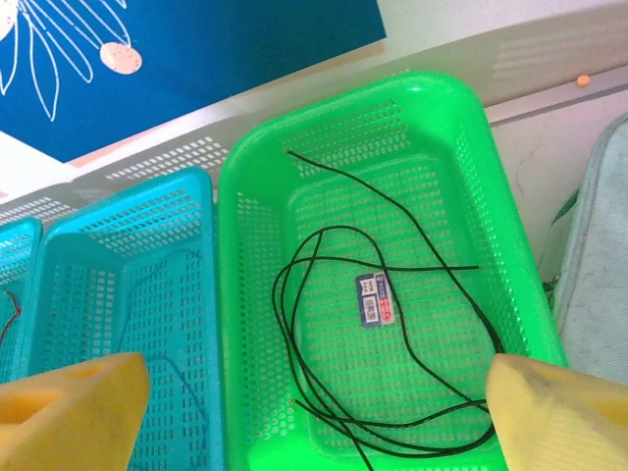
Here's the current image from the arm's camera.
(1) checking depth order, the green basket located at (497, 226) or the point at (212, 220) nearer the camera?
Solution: green basket located at (497, 226)
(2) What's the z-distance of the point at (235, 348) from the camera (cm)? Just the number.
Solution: 34.8
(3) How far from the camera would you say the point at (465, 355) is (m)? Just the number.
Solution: 0.351
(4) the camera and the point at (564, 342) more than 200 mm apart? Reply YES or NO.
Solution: YES
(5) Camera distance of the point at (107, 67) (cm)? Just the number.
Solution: 35.4
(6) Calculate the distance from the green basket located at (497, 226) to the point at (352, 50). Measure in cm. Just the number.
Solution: 20.7
